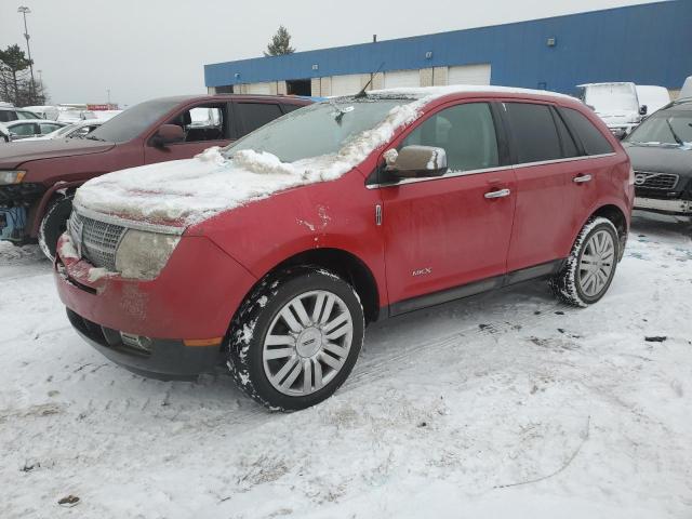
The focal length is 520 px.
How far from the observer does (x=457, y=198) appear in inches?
128

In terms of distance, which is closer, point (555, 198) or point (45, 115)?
point (555, 198)

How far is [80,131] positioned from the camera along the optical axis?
462 inches

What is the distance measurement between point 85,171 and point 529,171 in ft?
13.6

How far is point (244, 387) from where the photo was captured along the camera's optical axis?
2629 millimetres

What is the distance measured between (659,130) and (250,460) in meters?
8.12

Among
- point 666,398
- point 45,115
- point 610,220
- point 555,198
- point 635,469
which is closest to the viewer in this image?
point 635,469

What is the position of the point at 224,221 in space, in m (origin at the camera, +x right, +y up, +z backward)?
(-0.56, 0.18, -2.41)

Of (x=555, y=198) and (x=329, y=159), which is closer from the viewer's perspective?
(x=329, y=159)

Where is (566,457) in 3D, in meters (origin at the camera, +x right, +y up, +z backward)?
(1.01, -0.91, -2.40)

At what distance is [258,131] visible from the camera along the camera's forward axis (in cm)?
406

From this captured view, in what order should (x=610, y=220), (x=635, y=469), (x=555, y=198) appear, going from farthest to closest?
(x=610, y=220) → (x=555, y=198) → (x=635, y=469)

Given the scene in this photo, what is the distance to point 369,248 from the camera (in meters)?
2.88

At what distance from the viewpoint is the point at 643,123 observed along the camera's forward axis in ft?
27.2

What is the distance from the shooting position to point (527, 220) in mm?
3680

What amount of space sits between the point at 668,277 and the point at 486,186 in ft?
9.48

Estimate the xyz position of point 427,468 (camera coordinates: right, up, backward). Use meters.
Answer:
(0.36, -0.93, -2.34)

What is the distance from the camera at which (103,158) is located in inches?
209

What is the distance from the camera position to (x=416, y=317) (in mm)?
4156

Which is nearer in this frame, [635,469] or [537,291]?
[635,469]

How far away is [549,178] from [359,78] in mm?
32512

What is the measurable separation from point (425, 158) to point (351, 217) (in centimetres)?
50

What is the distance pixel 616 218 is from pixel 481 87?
185 cm
